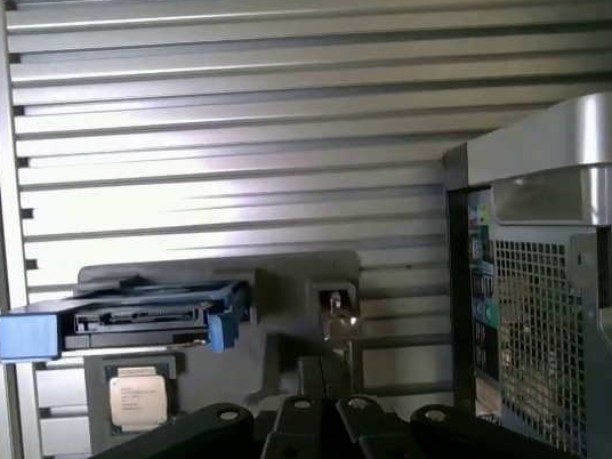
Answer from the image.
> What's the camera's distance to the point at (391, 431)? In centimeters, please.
approximately 9.4 cm
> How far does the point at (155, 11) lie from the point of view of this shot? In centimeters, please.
approximately 34.8 cm
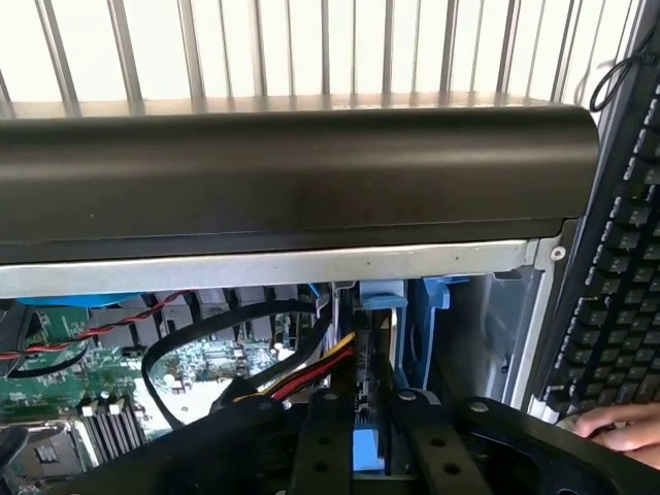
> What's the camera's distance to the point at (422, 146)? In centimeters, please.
approximately 11.5 cm
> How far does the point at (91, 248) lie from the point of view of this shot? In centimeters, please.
approximately 11.7 cm
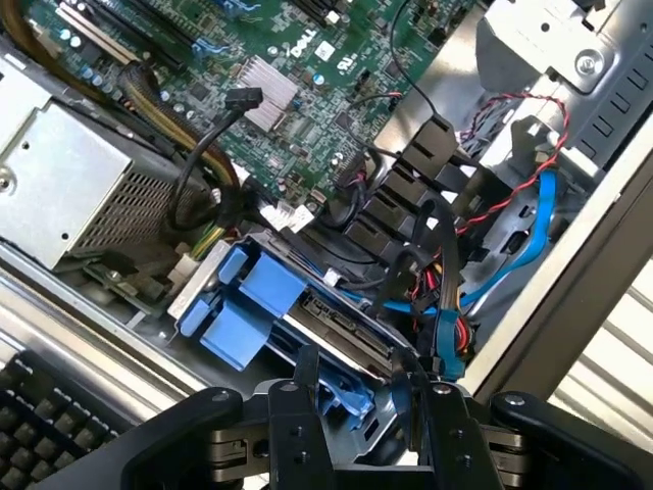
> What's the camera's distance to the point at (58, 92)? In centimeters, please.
approximately 19.9 cm
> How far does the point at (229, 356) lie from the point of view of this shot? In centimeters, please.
approximately 19.6 cm
